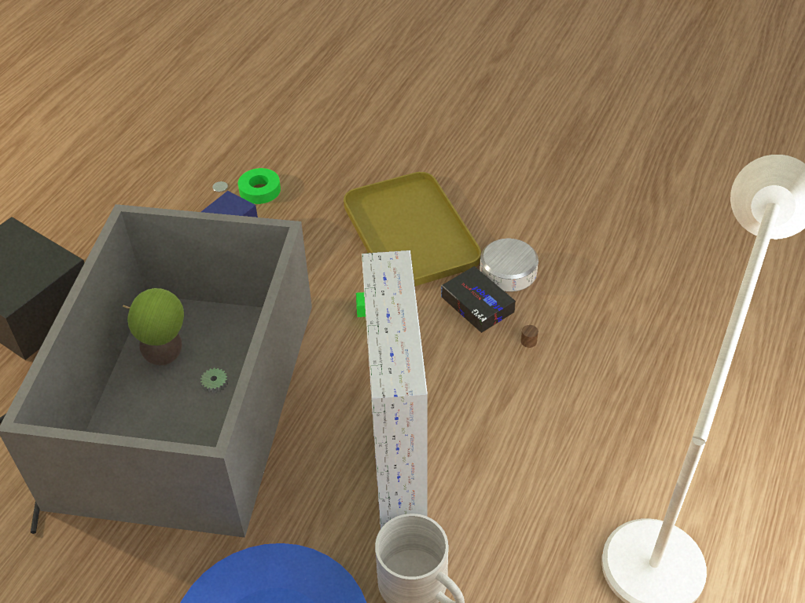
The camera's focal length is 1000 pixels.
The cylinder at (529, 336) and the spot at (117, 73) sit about three feet from each other.
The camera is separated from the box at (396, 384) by three feet.
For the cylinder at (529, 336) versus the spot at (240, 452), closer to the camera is the spot at (240, 452).
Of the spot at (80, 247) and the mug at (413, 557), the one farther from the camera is the spot at (80, 247).
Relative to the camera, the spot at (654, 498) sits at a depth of four feet.
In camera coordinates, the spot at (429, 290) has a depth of five feet.
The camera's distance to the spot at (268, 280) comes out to five feet.
